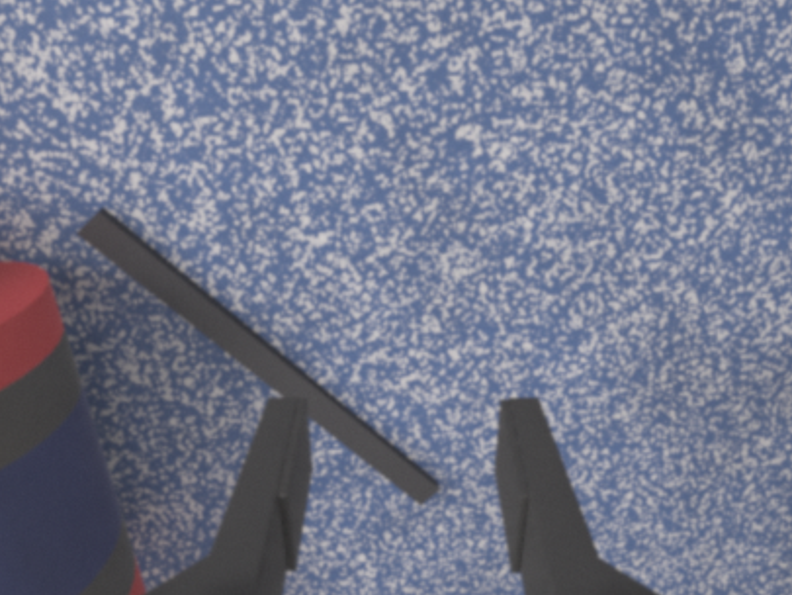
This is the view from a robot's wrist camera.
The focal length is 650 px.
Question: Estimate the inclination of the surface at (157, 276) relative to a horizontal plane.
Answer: approx. 1°

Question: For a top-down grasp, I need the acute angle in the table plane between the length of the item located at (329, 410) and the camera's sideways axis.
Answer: approx. 47°

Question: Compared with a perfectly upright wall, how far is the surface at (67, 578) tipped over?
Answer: approx. 35°

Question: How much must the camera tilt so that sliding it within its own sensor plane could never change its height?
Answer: approx. 26°

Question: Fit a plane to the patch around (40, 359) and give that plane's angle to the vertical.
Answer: approx. 13°

